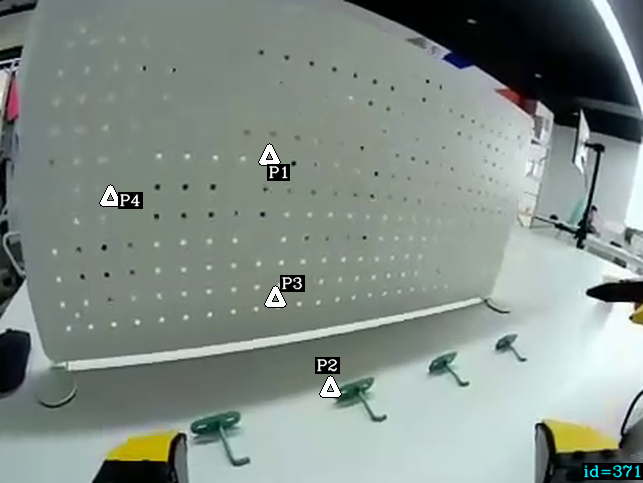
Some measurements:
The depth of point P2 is 31.5 cm.
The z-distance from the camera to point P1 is 30.9 cm.
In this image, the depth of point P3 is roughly 35.9 cm.
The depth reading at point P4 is 24.7 cm.
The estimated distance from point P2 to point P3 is 11.3 cm.
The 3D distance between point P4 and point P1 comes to 15.2 cm.
